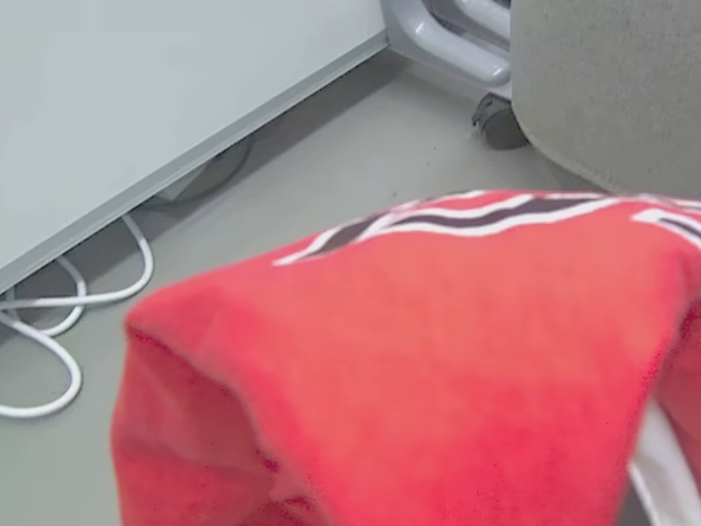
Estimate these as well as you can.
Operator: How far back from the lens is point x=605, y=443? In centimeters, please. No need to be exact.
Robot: 6
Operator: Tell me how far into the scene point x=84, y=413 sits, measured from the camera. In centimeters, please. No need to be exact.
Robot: 60
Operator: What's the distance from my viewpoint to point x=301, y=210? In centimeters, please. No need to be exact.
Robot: 70
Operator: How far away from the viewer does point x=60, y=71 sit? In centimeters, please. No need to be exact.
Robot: 56
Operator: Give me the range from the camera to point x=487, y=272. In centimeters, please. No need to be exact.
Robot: 8
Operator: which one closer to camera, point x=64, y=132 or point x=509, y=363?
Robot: point x=509, y=363
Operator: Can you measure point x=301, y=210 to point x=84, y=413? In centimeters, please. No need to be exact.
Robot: 26
